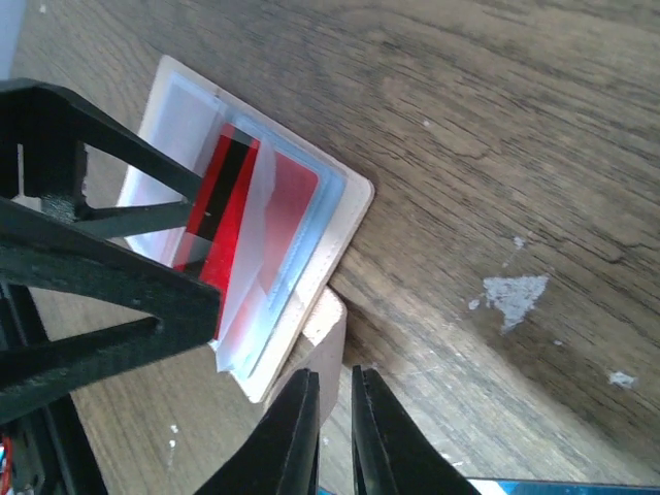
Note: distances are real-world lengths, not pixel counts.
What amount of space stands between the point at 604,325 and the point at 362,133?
9.5 centimetres

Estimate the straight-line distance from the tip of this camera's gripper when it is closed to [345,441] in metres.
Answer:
0.062

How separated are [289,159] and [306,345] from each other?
0.074 meters

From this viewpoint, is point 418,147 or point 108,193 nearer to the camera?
point 418,147

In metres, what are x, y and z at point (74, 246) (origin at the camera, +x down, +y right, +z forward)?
(0.000, -0.053, 0.084)

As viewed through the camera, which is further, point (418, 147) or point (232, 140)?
point (232, 140)

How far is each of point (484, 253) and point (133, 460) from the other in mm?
235

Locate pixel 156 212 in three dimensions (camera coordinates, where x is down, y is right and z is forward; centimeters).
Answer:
(-1.5, -7.6, 17.9)

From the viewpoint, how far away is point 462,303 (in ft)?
0.398

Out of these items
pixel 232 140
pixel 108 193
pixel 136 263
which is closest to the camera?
pixel 136 263

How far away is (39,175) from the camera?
161mm

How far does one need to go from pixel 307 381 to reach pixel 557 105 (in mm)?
96

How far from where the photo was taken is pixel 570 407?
103 mm

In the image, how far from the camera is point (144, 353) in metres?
0.101

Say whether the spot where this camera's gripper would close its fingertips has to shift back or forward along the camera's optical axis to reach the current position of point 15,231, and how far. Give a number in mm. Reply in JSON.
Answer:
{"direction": "back", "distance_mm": 19}

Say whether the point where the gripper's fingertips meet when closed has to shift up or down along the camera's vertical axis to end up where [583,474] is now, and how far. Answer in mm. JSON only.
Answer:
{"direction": "down", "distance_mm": 23}

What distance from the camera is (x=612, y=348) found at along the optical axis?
0.323 feet

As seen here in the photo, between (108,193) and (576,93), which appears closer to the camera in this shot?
(576,93)

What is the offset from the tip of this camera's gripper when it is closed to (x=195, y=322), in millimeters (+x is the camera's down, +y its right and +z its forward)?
(-15, -36, 8)

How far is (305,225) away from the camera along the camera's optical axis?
0.499 feet

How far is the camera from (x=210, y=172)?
0.178 m

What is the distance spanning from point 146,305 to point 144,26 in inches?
8.71

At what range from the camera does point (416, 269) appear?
0.131 m

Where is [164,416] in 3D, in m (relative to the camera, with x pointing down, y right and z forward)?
(0.092, -0.089, 0.217)

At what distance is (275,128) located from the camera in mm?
171

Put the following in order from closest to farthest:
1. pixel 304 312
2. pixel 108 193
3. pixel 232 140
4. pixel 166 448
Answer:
pixel 304 312 → pixel 232 140 → pixel 166 448 → pixel 108 193

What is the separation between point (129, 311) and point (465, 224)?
0.209 metres
